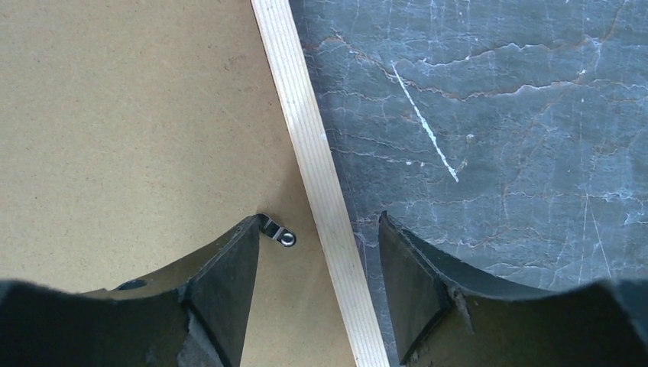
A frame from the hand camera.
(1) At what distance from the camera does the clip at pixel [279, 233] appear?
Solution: About 157 millimeters.
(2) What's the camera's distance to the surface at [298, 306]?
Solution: About 165 millimeters.
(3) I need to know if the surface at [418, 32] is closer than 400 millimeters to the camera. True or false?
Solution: True.
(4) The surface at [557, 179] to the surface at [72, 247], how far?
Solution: About 247 millimeters.
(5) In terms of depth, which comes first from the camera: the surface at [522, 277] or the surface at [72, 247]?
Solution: The surface at [72, 247].
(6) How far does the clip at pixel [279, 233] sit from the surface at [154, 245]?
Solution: About 59 millimeters.
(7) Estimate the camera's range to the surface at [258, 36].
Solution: About 151 millimeters.
